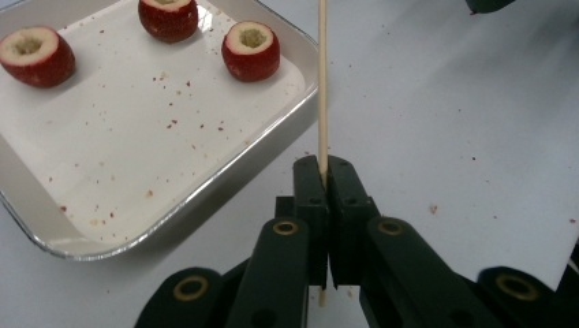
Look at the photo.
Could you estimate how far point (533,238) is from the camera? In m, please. 0.136 metres
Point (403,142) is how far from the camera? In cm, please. 15.6 centimetres
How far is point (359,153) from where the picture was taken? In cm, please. 15.1 centimetres
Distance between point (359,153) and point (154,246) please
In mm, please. 104 millimetres
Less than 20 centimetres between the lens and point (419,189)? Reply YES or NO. YES
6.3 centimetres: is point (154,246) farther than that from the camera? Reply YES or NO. YES
